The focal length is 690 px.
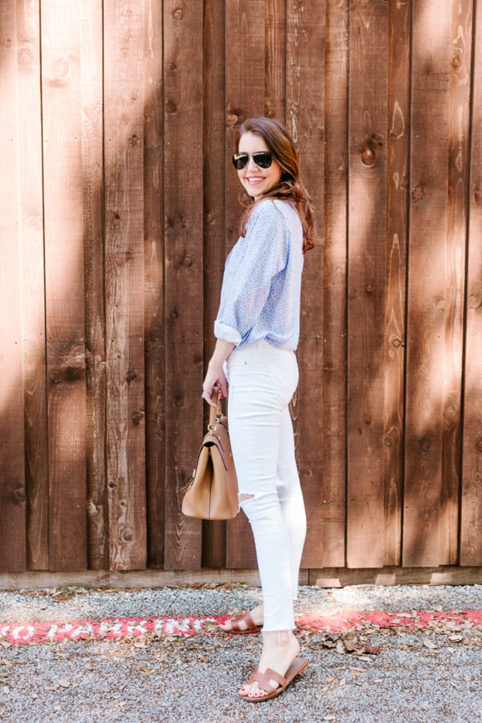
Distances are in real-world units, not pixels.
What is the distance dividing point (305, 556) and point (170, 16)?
2706 mm

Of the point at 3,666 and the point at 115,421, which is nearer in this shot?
the point at 3,666

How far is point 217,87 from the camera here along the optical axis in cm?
331

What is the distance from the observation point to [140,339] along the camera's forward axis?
3.35 m

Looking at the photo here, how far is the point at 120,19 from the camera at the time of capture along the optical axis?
10.6 ft

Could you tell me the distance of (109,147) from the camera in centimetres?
328

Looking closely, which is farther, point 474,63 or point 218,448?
point 474,63

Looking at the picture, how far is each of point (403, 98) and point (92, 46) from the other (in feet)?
4.96

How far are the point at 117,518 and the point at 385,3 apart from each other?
9.27 feet

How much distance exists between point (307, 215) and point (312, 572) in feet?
6.21

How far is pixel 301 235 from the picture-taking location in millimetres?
2475

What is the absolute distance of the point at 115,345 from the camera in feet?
11.0

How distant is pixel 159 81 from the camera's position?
327 cm

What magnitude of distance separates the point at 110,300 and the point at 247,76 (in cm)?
125

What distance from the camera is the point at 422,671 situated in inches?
104

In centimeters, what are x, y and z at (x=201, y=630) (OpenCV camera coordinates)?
(-17, 117, 299)

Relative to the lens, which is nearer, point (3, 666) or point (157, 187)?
point (3, 666)

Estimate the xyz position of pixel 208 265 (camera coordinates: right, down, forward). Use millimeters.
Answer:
(-162, -474, 3387)

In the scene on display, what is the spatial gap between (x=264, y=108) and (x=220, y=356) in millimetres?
1503

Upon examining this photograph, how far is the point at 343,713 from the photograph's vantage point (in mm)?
2363

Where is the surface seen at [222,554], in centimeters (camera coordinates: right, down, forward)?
(-10, 98, 349)
